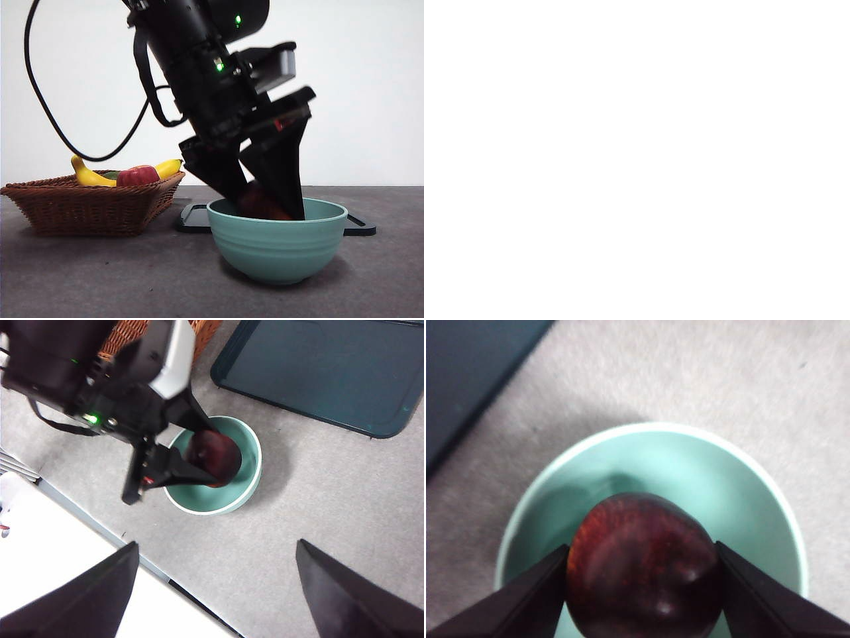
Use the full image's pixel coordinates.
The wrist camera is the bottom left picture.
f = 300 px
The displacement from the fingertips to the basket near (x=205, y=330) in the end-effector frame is 1.8 cm left, 11.5 cm up and 38.6 cm forward.
